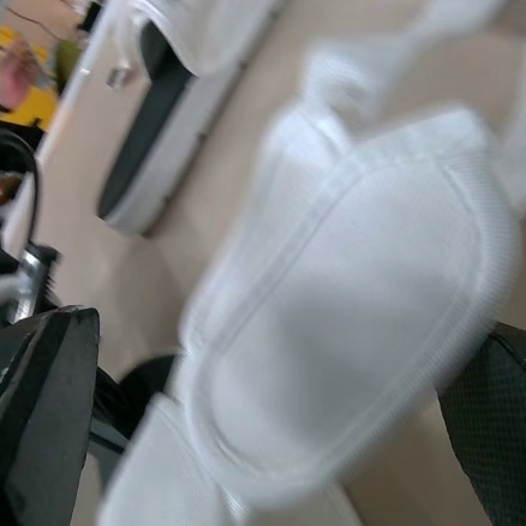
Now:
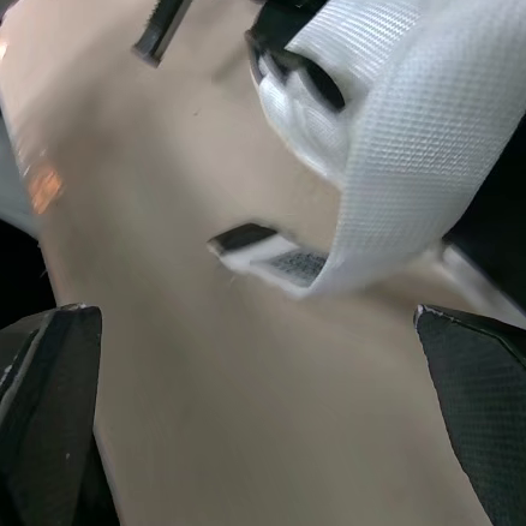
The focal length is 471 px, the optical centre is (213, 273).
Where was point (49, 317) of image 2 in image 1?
on the gripper
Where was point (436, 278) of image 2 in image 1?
out of view
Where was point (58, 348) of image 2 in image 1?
on the gripper
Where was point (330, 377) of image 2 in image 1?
out of view
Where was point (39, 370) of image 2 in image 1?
on the gripper
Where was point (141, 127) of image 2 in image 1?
[84, 494]
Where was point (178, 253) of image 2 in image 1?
out of view
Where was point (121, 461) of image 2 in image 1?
out of view
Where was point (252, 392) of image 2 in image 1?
out of view
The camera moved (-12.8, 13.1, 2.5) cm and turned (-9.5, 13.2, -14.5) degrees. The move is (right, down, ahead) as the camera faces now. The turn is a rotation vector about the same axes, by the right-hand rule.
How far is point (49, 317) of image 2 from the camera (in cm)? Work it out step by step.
Same point in image 1: it moves with the camera, so can't triangulate
Depth by eye ≈ 7.7 cm
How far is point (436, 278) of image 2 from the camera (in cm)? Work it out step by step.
Same point in image 1: out of view, so can't triangulate
Depth by eye ≈ 12.1 cm
